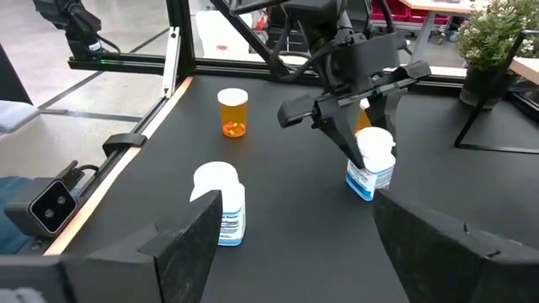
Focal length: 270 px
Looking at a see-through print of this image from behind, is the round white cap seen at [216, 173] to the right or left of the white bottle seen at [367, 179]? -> right
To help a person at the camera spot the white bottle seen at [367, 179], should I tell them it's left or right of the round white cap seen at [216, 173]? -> right
